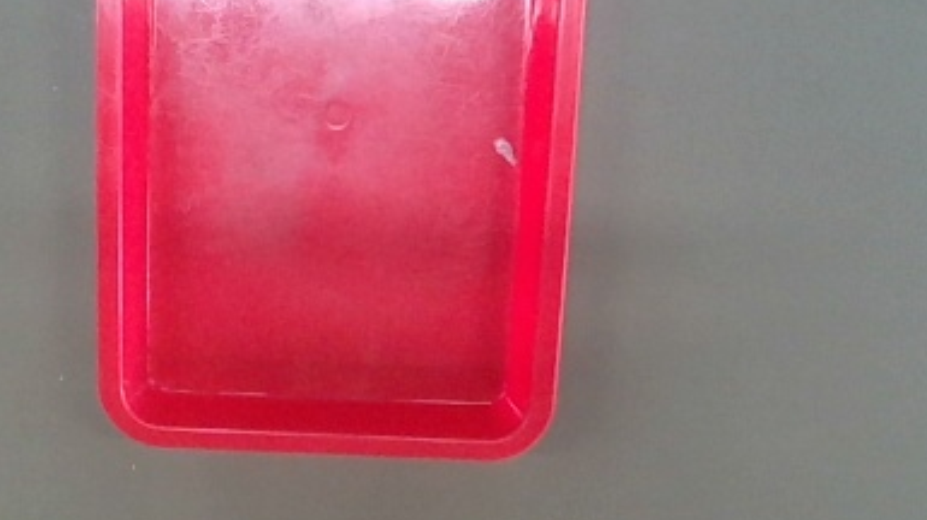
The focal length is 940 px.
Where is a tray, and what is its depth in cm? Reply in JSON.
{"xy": [340, 44], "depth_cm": 53.6}
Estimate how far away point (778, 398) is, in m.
0.564
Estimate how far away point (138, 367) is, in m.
0.558
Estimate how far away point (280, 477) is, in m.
0.580
